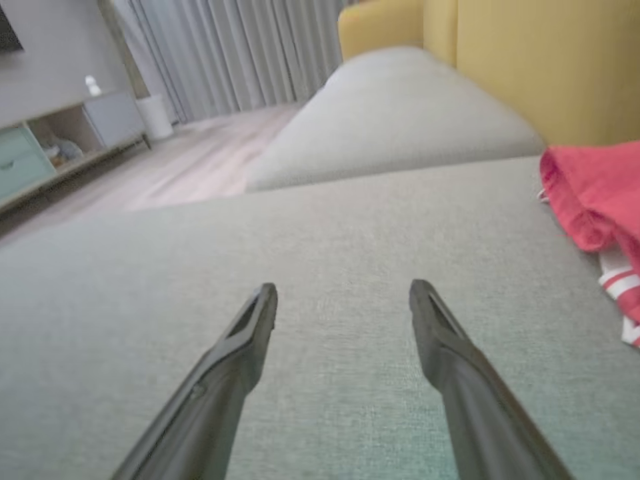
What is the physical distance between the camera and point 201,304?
241 mm

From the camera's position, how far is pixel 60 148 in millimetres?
2374

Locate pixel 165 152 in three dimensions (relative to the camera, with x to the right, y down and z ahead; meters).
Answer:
(-1.240, -0.699, 2.760)

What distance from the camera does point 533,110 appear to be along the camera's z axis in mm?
618

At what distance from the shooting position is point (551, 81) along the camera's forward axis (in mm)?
549

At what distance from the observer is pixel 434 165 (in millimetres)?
538

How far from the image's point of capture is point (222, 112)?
12.540 feet

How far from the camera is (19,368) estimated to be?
0.235m

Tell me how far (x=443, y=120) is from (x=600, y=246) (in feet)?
1.617

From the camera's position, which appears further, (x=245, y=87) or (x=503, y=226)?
(x=245, y=87)

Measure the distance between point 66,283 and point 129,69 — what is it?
3.457 metres

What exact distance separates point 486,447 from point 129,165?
3.031m

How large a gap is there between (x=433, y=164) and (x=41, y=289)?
53.3 centimetres

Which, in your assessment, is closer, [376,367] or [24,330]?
[376,367]

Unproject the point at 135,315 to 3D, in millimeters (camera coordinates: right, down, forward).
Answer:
(-139, 57, 250)

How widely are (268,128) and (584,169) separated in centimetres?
271.2

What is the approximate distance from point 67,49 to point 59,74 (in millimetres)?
242

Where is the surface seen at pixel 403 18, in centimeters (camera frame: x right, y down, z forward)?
(57.6, -153.1, 233.8)

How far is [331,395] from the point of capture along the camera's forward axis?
16.0cm

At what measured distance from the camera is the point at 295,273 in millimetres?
246

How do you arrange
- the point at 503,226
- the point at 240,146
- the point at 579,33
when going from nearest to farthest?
the point at 503,226 < the point at 579,33 < the point at 240,146

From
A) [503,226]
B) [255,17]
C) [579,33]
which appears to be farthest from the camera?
[255,17]
